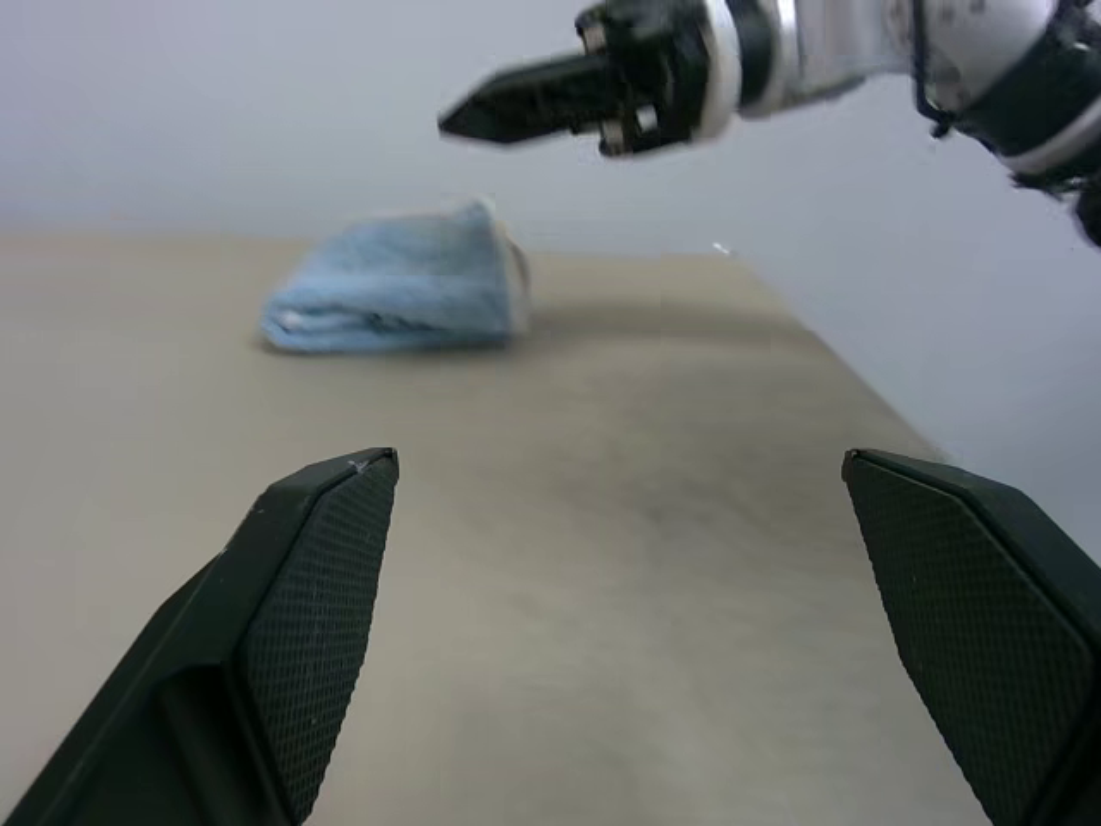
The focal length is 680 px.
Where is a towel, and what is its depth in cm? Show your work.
Location: (399, 279)
Edges: (280, 287), (527, 269)
Span in pixels = sqrt((527 - 280)**2 + (287 - 269)**2) = 248 px
True span ~ 13.9 cm
Distance = focal length * true span / span in pixels = 680 * 13.9 / 248 = 38.1 cm
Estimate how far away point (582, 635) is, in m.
0.208
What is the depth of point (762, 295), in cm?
49.3
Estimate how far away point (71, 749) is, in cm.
5.2
